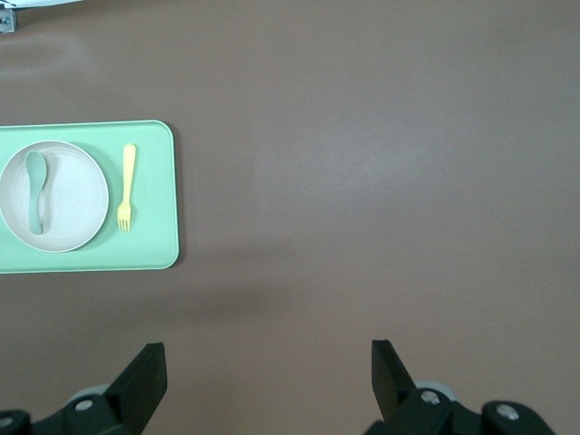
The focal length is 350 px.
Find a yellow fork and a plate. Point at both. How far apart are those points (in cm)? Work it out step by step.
Yellow fork: pixel (123, 212), depth ~ 62.9 cm
Plate: pixel (73, 201), depth ~ 63.0 cm
Offset across the image ~ 9.4 cm
Depth offset = 63.0 - 62.9 = 0.1 cm
Distance = sqrt(offset across the image**2 + depth offset**2) = sqrt(9.4**2 + 0.1**2) = 9.4 cm
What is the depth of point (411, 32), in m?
0.602
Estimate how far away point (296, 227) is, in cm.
62.8
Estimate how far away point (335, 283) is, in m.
0.632
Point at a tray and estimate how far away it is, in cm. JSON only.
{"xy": [149, 246], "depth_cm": 63.4}
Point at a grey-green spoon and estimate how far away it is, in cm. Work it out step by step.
Position in the image: (34, 160)
Opposite edges: (35, 151), (40, 233)
Size in pixels = sqrt((40 - 35)**2 + (233 - 151)**2) = 82 px
True size ~ 14.6 cm
Depth = focal length * true size / size in pixels = 350 * 14.6 / 82 = 62.3 cm
